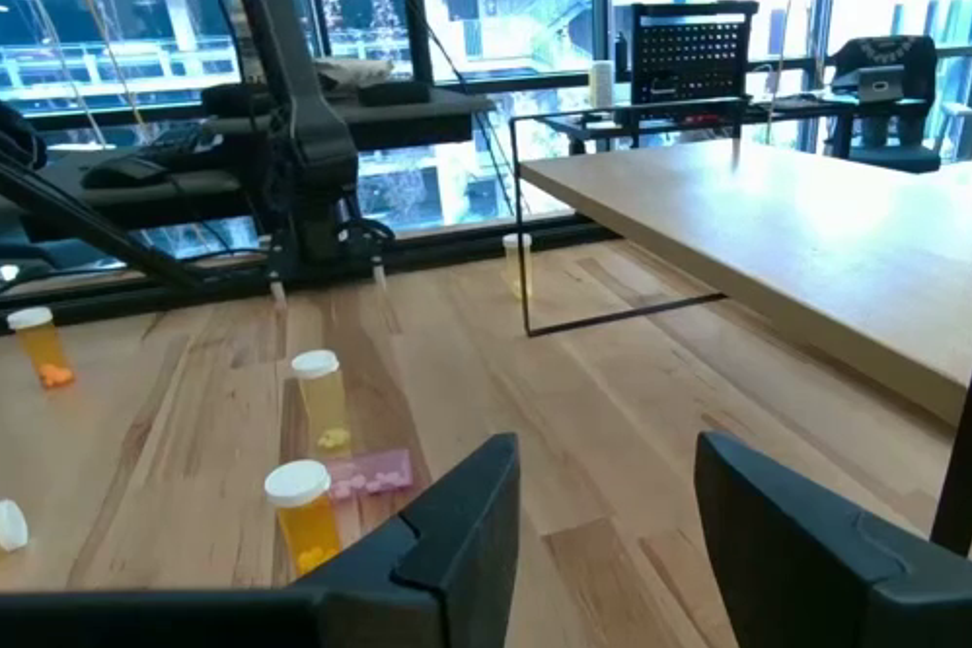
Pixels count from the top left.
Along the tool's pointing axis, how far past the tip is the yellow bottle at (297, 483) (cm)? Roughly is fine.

Looks like 14 cm.

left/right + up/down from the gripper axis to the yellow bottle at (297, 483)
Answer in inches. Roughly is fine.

It's 5 in to the left and 4 in down in the gripper's frame.

